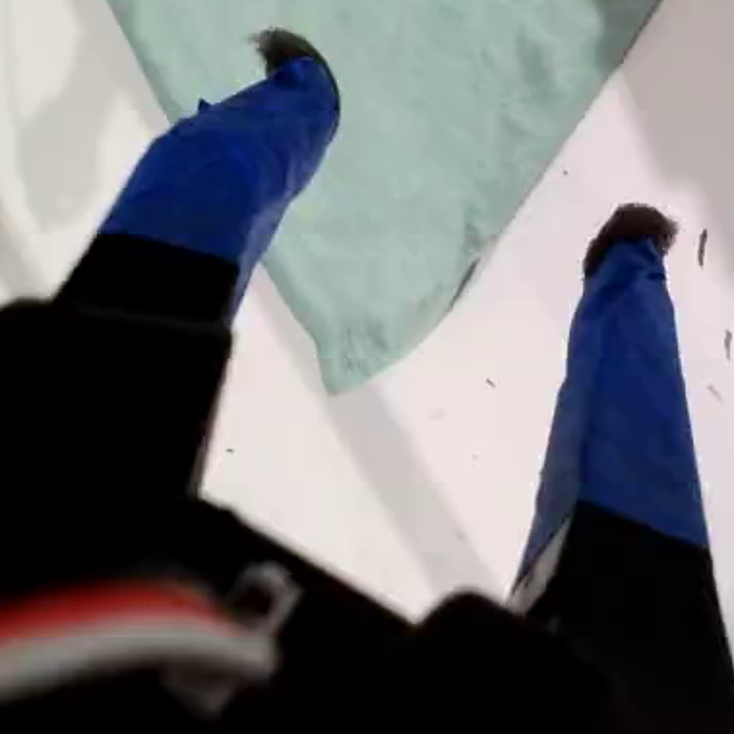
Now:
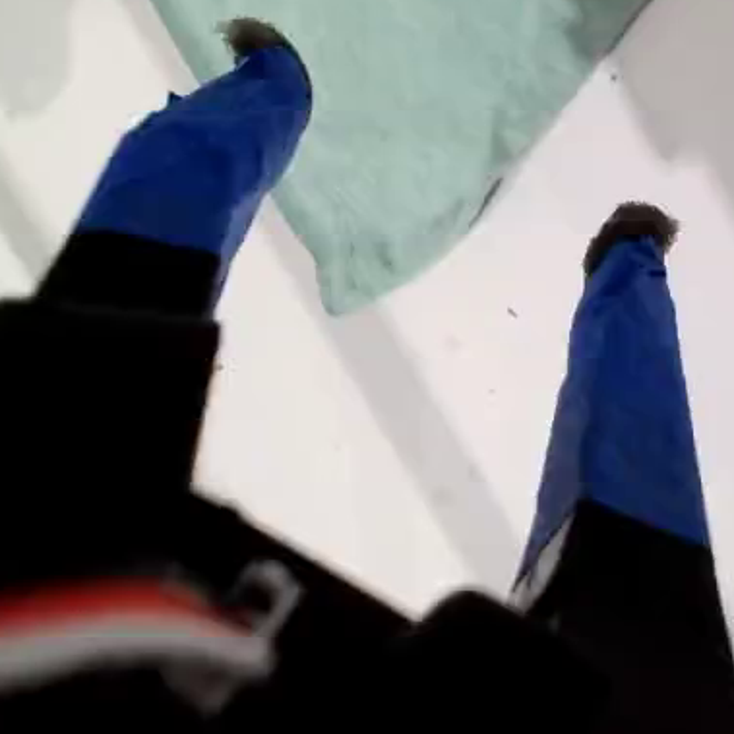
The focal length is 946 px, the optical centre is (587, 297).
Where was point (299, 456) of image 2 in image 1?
[298, 529]
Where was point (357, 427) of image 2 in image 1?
[353, 497]
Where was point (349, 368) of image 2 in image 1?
[346, 442]
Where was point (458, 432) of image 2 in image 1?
[445, 495]
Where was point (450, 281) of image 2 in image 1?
[436, 356]
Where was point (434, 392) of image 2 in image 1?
[424, 458]
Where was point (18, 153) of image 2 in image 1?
[43, 263]
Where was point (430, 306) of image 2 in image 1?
[419, 380]
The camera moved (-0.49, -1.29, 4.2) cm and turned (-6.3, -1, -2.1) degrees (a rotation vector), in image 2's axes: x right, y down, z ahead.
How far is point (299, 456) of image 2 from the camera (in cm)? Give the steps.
Same point in image 1: (298, 529)
Lens distortion: small
Without the rotation = (298, 529) rotated by (6.3, 1, 2.1) degrees = (315, 410)
Shift in y = 410 - 456 = -46 px
Pixels from centre = 410 - 297 = 113 px
Depth = (focal length * move down - pixels from centre * move ahead) / shift = (946 * (-1.29) - 113 * 4.2) / (-46) = (-1220.34 - 474.6) / (-46) = -1694.94 / (-46) = 36.8 cm
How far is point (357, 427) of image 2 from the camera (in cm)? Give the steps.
Same point in image 1: (353, 497)
Lens distortion: small
Without the rotation = (353, 497) rotated by (6.3, 1, 2.1) degrees = (369, 382)
Shift in y = 382 - 427 = -45 px
Pixels from centre = 382 - 297 = 85 px
Depth = (focal length * move down - pixels from centre * move ahead) / shift = (946 * (-1.29) - 85 * 4.2) / (-45) = (-1220.34 - 357) / (-45) = -1577.34 / (-45) = 35.1 cm
